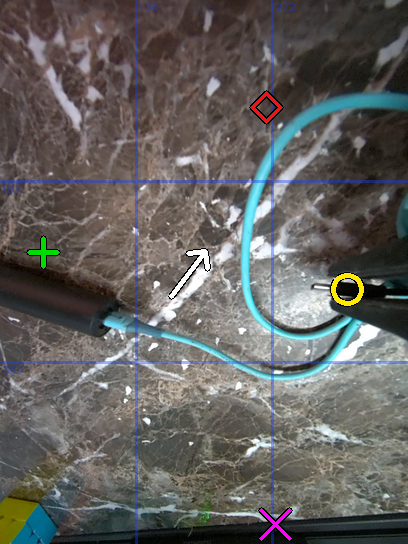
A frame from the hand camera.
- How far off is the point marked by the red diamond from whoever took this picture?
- 9.8 cm.
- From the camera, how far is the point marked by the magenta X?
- 17.5 cm.
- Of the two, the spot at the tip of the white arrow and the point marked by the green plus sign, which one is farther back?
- The point marked by the green plus sign.
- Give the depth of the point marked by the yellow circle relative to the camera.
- 8.8 cm.
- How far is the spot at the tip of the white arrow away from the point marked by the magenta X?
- 23.8 cm.
